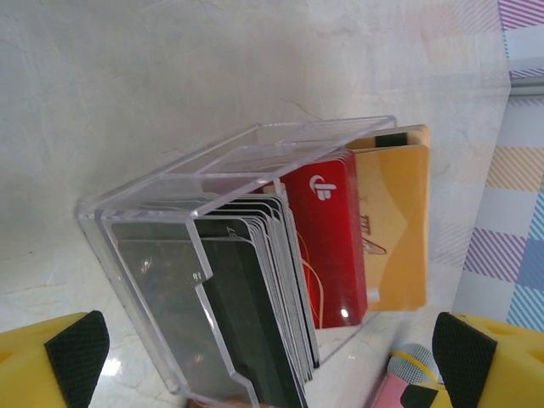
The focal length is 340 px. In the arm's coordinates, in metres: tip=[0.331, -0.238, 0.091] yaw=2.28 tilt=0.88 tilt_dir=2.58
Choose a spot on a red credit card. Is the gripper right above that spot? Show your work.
Red credit card: pixel (321, 189)
Where the gripper would land: (207, 300)
Offset right in the image ≈ 0.050 m
Offset up in the image ≈ 0.031 m
Image right, in the arm's axes = (cos(yaw), sin(yaw)) = (cos(2.28), sin(2.28)) = (-0.651, 0.759)
Image up, in the arm's axes = (-sin(yaw), cos(yaw)) = (-0.759, -0.651)
Move = offset right × image right + offset up × image up = 0.050 × (-0.651, 0.759) + 0.031 × (-0.759, -0.651) = (-0.056, 0.018) m
Target = tip + move = (0.331, -0.238) + (-0.056, 0.018) = (0.275, -0.220) m
Distance to move = √((-0.056)² + 0.018²) = 0.059 m
Lined up (within 0.02 m)? 0.059 ≥ 0.02, so no
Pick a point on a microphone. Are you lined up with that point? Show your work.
Microphone: pixel (412, 365)
Where the gripper would land: (207, 300)
Offset right in the image ≈ 0.273 m
Offset up in the image ≈ -0.195 m
Image right, in the arm's axes = (cos(yaw), sin(yaw)) = (cos(2.28), sin(2.28)) = (-0.651, 0.759)
Image up, in the arm's axes = (-sin(yaw), cos(yaw)) = (-0.759, -0.651)
Move = offset right × image right + offset up × image up = 0.273 × (-0.651, 0.759) + (-0.195) × (-0.759, -0.651) = (-0.030, 0.334) m
Target = tip + move = (0.331, -0.238) + (-0.030, 0.334) = (0.301, 0.096) m
Distance to move = √((-0.030)² + 0.334²) = 0.335 m
Lined up (within 0.02 m)? 0.335 ≥ 0.02, so no
